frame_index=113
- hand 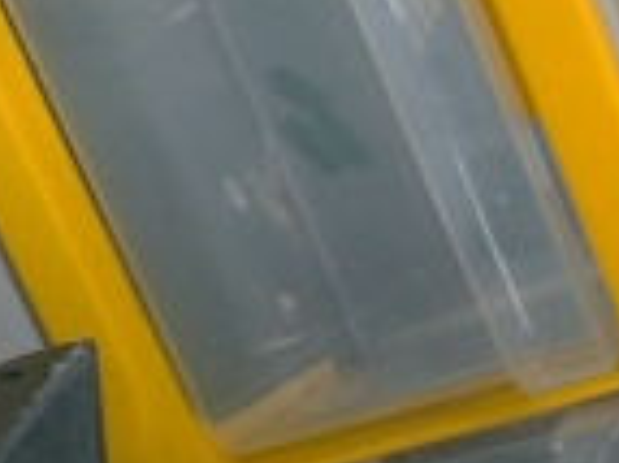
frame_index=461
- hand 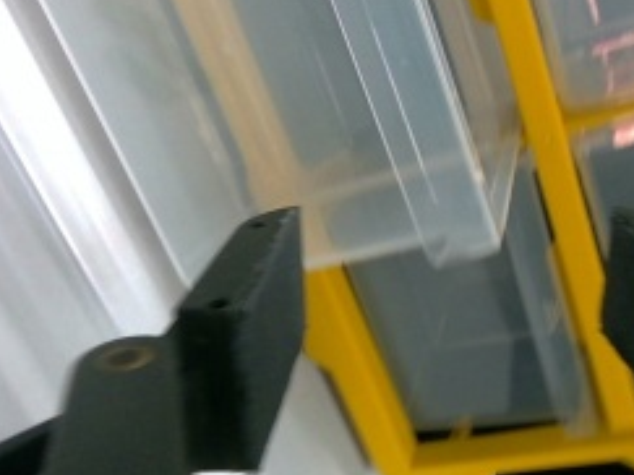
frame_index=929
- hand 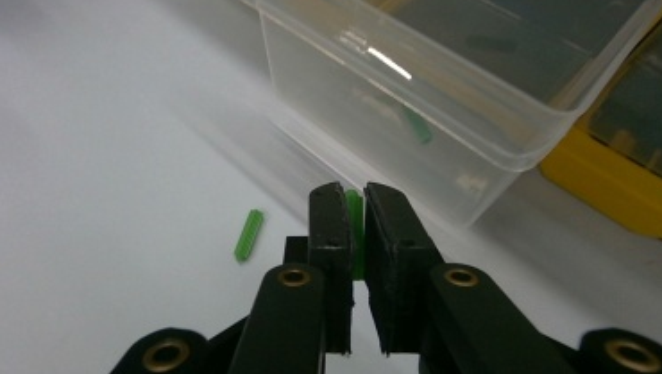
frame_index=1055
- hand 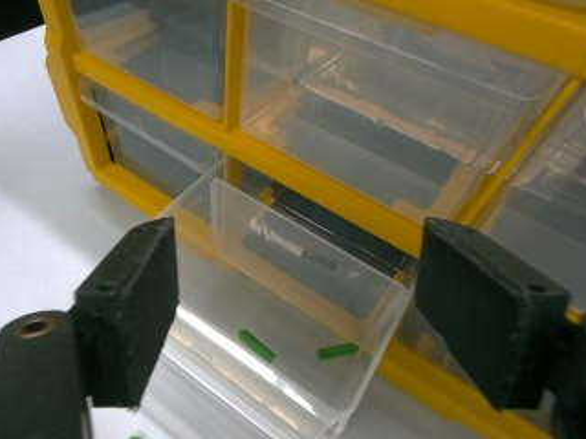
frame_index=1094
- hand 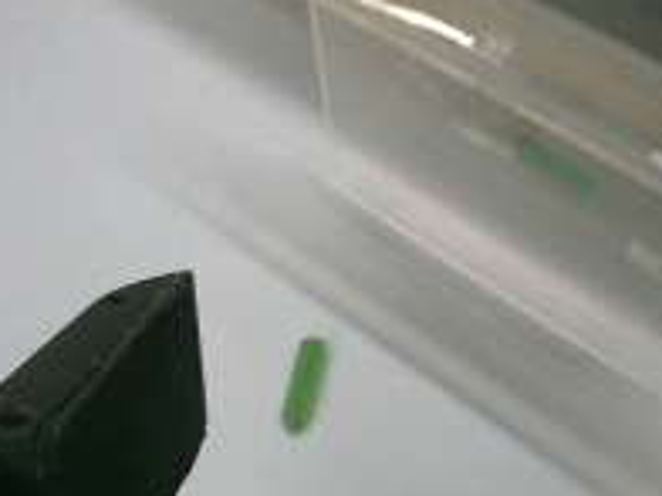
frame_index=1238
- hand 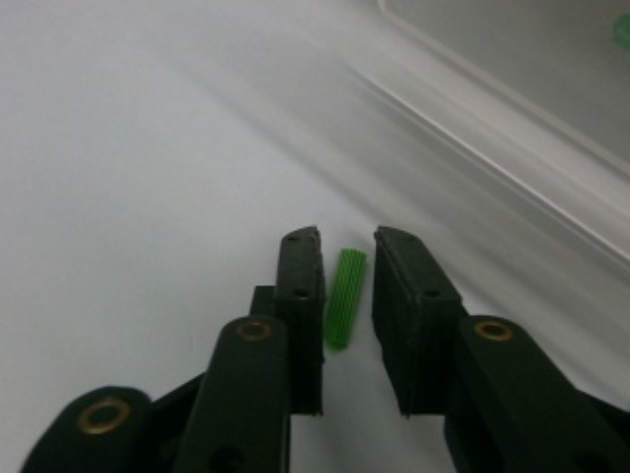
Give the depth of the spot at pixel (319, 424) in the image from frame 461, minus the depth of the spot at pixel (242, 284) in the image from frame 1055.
-0.056 m
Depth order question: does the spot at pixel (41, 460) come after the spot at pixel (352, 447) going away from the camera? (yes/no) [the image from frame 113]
no
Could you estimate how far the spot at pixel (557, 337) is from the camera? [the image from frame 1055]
approx. 0.072 m
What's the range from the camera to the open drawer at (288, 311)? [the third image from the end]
approx. 0.278 m
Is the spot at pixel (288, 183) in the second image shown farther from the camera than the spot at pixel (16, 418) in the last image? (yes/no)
yes
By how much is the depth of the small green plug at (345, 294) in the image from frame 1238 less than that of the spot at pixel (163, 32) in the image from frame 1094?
0.168 m
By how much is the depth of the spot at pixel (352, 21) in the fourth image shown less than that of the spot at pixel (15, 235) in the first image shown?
0.037 m
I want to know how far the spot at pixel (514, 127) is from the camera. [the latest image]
approx. 0.122 m
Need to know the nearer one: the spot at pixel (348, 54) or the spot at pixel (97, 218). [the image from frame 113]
the spot at pixel (348, 54)
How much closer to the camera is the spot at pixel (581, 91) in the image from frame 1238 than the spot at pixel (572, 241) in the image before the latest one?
0.057 m
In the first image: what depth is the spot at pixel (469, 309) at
approx. 0.147 m
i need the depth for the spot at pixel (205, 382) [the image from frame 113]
approx. 0.173 m
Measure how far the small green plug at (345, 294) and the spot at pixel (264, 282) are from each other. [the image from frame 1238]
approx. 0.023 m
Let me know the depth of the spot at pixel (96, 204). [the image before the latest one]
approx. 0.237 m
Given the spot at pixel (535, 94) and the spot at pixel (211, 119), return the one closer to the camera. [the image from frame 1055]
the spot at pixel (535, 94)
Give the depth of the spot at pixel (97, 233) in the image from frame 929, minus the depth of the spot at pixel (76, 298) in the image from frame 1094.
-0.037 m
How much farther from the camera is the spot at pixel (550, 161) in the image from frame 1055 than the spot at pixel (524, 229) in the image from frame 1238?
0.020 m
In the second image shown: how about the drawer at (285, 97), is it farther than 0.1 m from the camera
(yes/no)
yes
